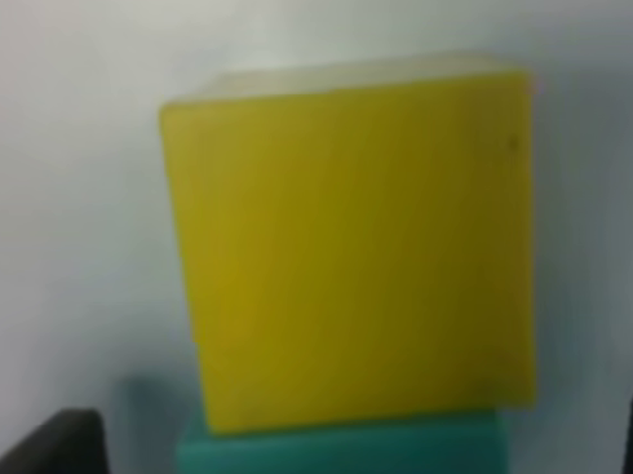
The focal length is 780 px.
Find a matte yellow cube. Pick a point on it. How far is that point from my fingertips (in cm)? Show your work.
Where the fingertips would meet: pixel (357, 443), depth ≈ 12.0 cm
Matte yellow cube: pixel (350, 199), depth ≈ 9.2 cm
Ahead = object depth - fingertip depth = 9.2 - 12.0 = -2.8 cm
Right of the fingertips ≈ -0.2 cm
Down from the fingertips ≈ -3.6 cm
Straight-line distance = sqrt(ahead^2 + right^2 + down^2) = sqrt((-2.8)^2 + (-0.2)^2 + (-3.6)^2) = 4.6 cm
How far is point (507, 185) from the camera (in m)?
0.093
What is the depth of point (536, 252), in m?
0.131
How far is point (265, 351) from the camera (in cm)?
9.7
